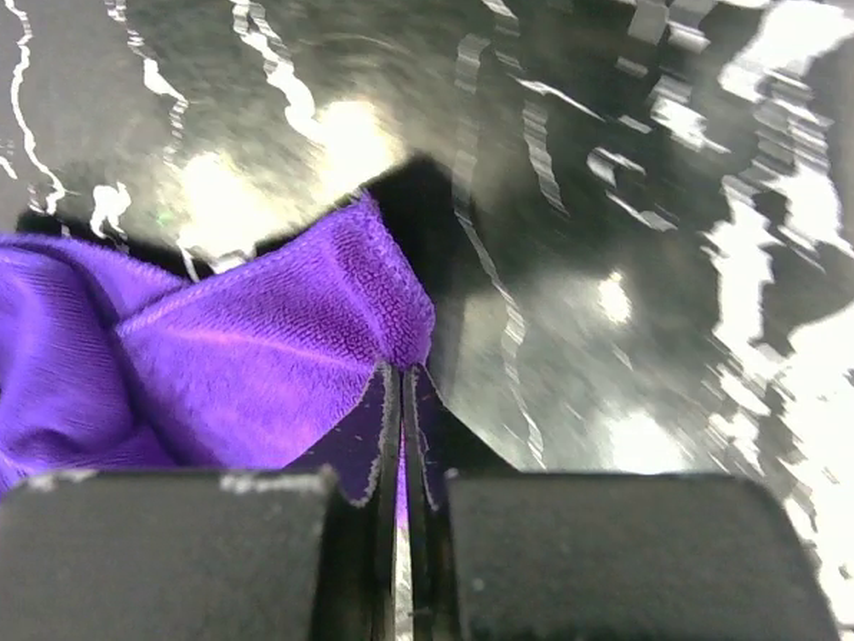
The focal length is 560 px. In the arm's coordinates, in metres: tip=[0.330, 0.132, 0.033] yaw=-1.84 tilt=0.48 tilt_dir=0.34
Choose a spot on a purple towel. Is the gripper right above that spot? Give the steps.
Purple towel: at (89, 357)
Going straight down, the gripper lands at: (415, 350)
Gap right in the image ~ -0.111 m
Gap up in the image ~ -0.016 m
Image right, in the arm's axes = (cos(yaw), sin(yaw)) = (cos(-1.84), sin(-1.84)) = (-0.266, -0.964)
Image up, in the arm's axes = (-sin(yaw), cos(yaw)) = (0.964, -0.266)
Move = gap right * image right + gap up * image up = -0.111 * (-0.266, -0.964) + (-0.016) * (0.964, -0.266) = (0.014, 0.111) m
New position = tip + move = (0.330, 0.132) + (0.014, 0.111) = (0.344, 0.243) m
Length of the move = sqrt(0.014**2 + 0.111**2) = 0.112 m
Lined up (within 0.02 m)? 0.112 >= 0.02, so no
